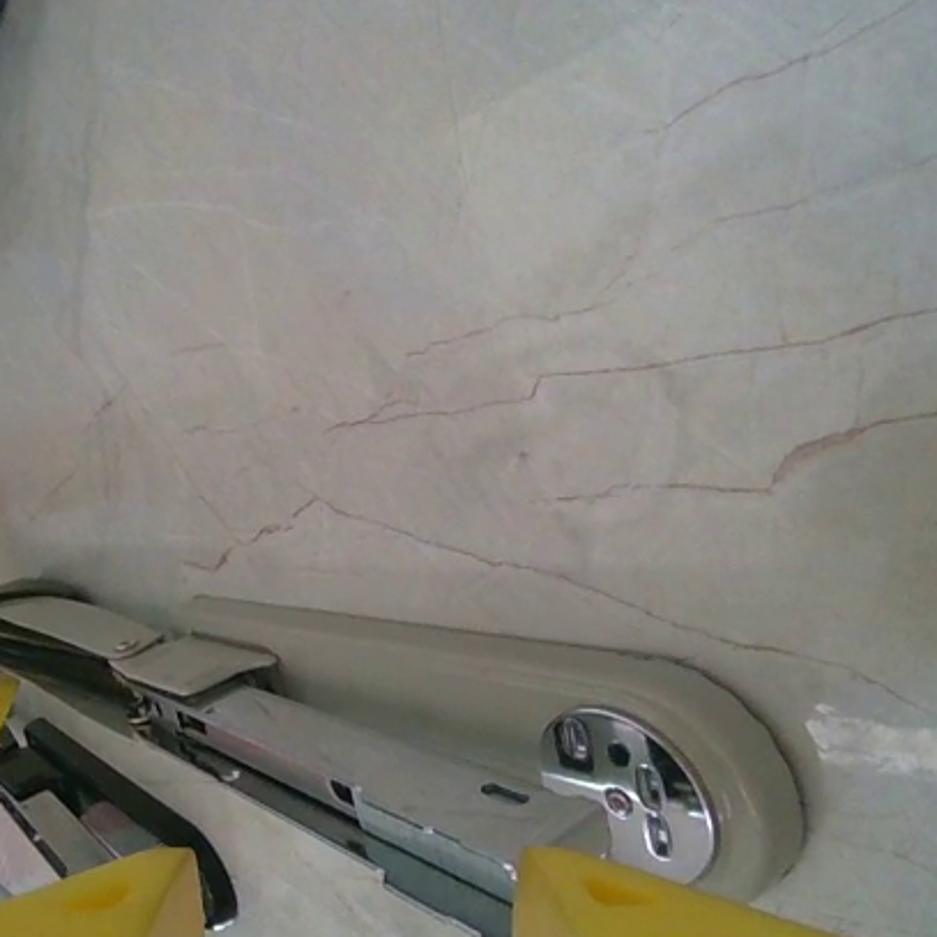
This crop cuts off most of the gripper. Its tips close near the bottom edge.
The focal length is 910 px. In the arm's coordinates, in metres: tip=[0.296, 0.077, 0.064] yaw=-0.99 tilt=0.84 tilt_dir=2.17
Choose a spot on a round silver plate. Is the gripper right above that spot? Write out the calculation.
Round silver plate: pixel (606, 758)
Going straight down, the gripper lands at: (634, 695)
Offset right in the picture ≈ -0.002 m
Offset up in the picture ≈ -0.010 m
Picture right, in the arm's axes = (cos(yaw), sin(yaw)) = (cos(-0.99), sin(-0.99)) = (0.549, -0.836)
Picture up, in the arm's axes = (-sin(yaw), cos(yaw)) = (0.836, 0.549)
Move = offset right · picture right + offset up · picture up = -0.002 · (0.549, -0.836) + (-0.010) · (0.836, 0.549) = (-0.009, -0.004) m
New position = tip + move = (0.296, 0.077) + (-0.009, -0.004) = (0.287, 0.073) m
Length of the move = √((-0.009)² + (-0.004)²) = 0.010 m
Lined up (within 0.02 m)? 0.010 < 0.02, so yes
